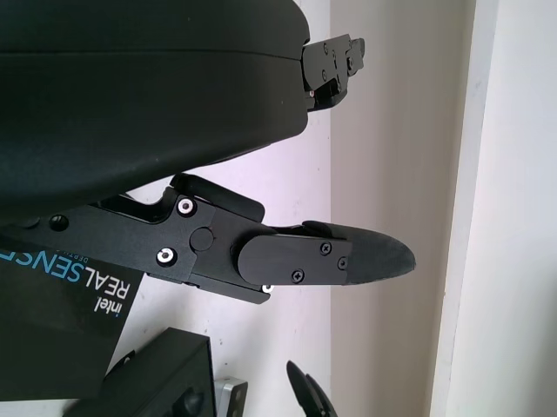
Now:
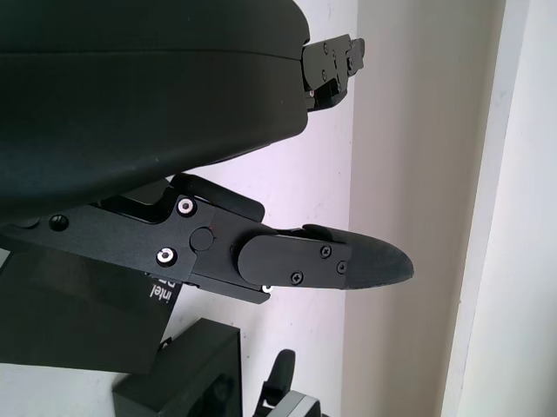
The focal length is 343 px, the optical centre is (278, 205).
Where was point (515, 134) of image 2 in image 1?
[492, 123]
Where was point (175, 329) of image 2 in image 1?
[138, 341]
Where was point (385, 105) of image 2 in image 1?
[362, 98]
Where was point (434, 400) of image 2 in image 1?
[423, 394]
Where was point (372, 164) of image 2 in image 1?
[352, 159]
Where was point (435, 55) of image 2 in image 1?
[410, 45]
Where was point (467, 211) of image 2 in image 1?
[448, 203]
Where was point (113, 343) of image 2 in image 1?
[50, 366]
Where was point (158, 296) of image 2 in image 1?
[105, 310]
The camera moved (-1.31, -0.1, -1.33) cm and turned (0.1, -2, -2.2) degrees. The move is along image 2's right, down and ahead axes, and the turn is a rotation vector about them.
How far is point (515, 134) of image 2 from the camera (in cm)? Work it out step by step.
Match in image 1: (492, 123)
Lens distortion: small
Without the rotation = (492, 123) rotated by (-0.1, 2, 2.2) degrees = (512, 130)
Disparity in y = 130 - 134 = -4 px, too small to triangulate
Depth by eye ~ 40.4 cm
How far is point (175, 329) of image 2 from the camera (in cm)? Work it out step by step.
Match in image 1: (138, 341)
Lens distortion: small
Without the rotation = (138, 341) rotated by (-0.1, 2, 2.2) degrees = (147, 335)
Disparity in x = 147 - 175 = -28 px
Pixels from centre = 147 - 278 = -131 px
Depth = (focal length * move right - pixels from centre * move ahead) / disparity = (343 * (-1.31) - (-131) * (-1.33)) / (-28) = (-449.33 - 174.23) / (-28) = -623.56 / (-28) = 22.3 cm
